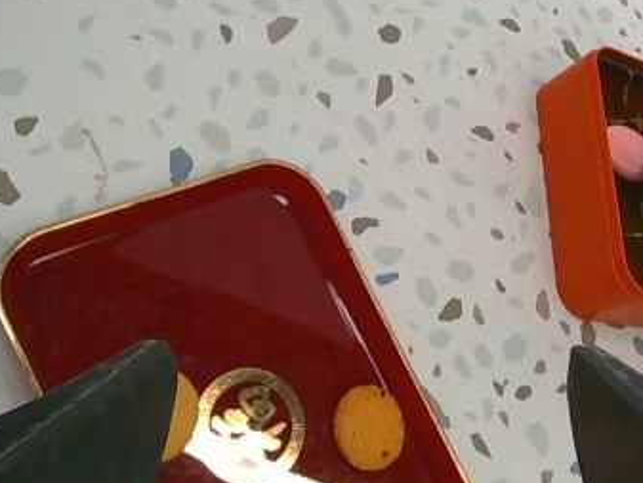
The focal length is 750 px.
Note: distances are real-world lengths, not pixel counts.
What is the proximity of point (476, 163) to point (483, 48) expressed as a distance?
98 mm

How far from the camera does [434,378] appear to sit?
0.420 m

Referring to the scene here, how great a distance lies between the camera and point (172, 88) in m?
0.409

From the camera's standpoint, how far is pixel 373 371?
0.402 meters

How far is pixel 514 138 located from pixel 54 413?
1.473ft

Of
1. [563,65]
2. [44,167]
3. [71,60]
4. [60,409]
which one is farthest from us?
[563,65]

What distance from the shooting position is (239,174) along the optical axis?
39.2 centimetres

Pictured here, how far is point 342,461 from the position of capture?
1.238ft

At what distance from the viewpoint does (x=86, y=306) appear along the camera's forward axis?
0.353m

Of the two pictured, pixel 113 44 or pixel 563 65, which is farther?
pixel 563 65

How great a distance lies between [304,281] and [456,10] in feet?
0.821

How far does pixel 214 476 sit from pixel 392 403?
0.325 feet

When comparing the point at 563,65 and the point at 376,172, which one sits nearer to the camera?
the point at 376,172

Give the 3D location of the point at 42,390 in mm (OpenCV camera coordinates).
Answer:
(-116, 63, 327)

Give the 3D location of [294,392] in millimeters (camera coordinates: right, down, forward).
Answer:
(-13, 76, 380)

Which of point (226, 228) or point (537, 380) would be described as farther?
point (537, 380)

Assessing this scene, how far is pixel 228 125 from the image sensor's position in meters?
0.416

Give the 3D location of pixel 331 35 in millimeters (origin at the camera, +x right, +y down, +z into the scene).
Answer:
(7, -129, 470)

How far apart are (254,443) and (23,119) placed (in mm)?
189

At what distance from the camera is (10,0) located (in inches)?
15.20

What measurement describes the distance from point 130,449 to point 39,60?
30.2cm

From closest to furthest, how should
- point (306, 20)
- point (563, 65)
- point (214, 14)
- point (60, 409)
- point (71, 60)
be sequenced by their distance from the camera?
point (60, 409)
point (71, 60)
point (214, 14)
point (306, 20)
point (563, 65)

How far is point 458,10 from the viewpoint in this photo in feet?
1.740
